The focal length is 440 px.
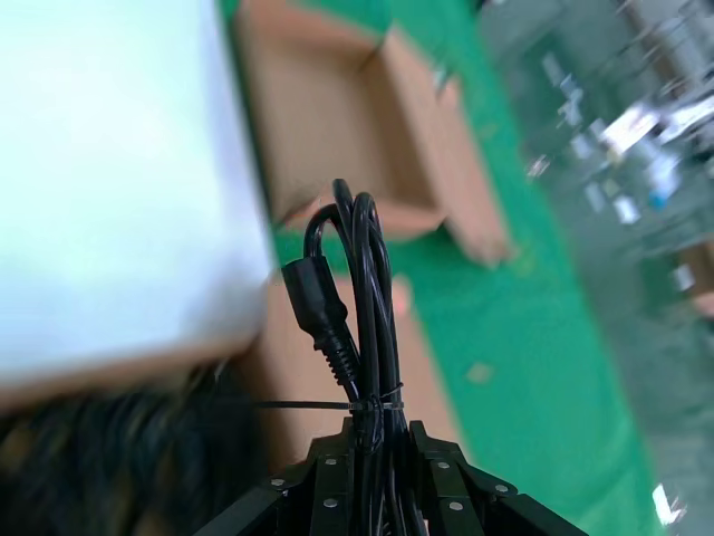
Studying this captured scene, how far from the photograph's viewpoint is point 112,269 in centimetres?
28.3

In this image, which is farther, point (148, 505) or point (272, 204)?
point (272, 204)

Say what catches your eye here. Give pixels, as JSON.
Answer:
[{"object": "held power cord", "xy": [363, 324]}]

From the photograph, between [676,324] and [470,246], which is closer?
[470,246]

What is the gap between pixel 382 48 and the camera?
0.534 metres

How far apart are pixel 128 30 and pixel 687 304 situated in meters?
4.260

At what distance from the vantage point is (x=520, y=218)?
0.700m

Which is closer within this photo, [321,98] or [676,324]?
[321,98]

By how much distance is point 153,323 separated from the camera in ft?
0.941

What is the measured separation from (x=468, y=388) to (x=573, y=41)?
4.612 meters

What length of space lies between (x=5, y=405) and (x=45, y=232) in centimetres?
10.8

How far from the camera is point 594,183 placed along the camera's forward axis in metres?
3.131

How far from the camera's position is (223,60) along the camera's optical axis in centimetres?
42.7

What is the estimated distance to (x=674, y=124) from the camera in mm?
4604

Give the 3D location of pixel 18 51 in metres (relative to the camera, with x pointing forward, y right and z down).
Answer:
(0.296, -0.233, -0.150)

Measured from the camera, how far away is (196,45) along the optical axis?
0.409 metres

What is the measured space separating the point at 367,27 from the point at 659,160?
481.2 cm

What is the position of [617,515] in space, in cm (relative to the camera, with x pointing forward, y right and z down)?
(55.6, 33.2, 31.4)
